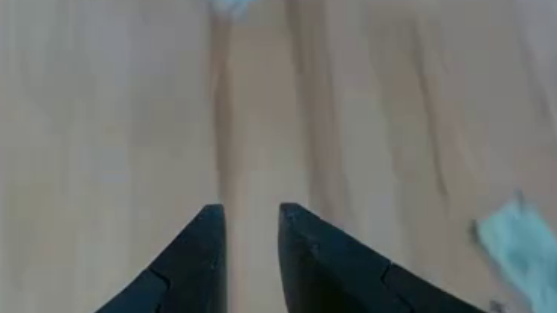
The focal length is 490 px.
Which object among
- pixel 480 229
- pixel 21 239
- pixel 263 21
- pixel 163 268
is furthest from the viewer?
pixel 263 21

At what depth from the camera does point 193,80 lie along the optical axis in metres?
0.275

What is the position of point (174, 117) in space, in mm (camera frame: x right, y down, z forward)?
(-58, -22, 267)

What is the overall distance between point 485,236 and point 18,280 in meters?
0.236

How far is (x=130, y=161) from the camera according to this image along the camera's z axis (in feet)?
0.840

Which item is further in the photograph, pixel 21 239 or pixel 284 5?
pixel 284 5

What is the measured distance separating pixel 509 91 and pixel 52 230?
10.35 inches

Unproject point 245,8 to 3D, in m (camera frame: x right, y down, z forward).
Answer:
(-0.021, -0.090, 0.294)

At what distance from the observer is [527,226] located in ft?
0.882

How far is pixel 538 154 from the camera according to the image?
28.6cm

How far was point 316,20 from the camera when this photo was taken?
297 mm

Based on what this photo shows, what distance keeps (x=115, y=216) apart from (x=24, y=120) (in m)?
0.077

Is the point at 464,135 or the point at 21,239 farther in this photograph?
the point at 464,135

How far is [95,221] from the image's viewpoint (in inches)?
9.61

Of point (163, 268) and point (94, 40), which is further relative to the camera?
point (94, 40)

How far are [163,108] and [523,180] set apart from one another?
196 millimetres

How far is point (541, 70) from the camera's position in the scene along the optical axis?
30.3cm

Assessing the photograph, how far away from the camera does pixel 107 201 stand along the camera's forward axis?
0.813 ft

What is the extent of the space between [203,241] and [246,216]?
0.559 feet

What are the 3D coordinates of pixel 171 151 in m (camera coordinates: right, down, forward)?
(-0.059, -0.002, 0.260)

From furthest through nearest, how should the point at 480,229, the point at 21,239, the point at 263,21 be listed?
the point at 263,21 > the point at 480,229 > the point at 21,239

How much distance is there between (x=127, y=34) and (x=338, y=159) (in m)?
0.142

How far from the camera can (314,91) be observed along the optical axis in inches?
11.10
